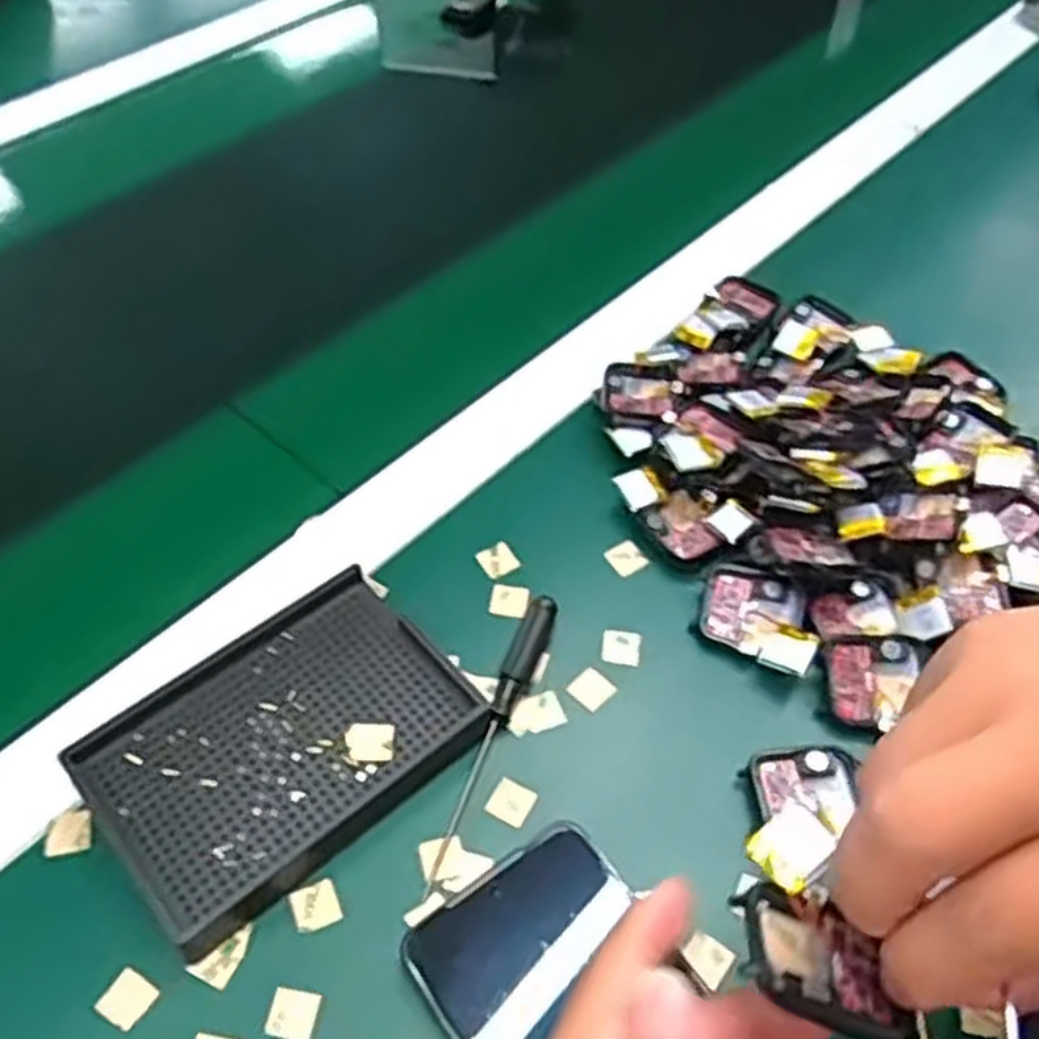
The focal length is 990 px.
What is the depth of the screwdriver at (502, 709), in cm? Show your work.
Edges: (554, 602), (424, 895)
Actual size across the view ≈ 12.7 cm
Size in the image = sqrt((554 - 424)^2 + (895 - 602)^2) = 321 px
Distance = focal length * actual size / size in the image = 990 * 12.7 / 321 = 39.2 cm
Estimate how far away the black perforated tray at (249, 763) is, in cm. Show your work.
Edges: (125, 869), (445, 656)
Actual size across the view ≈ 15.0 cm
Size in the image = sqrt((445 - 125)^2 + (869 - 656)^2) = 384 px
Distance = focal length * actual size / size in the image = 990 * 15.0 / 384 = 38.7 cm
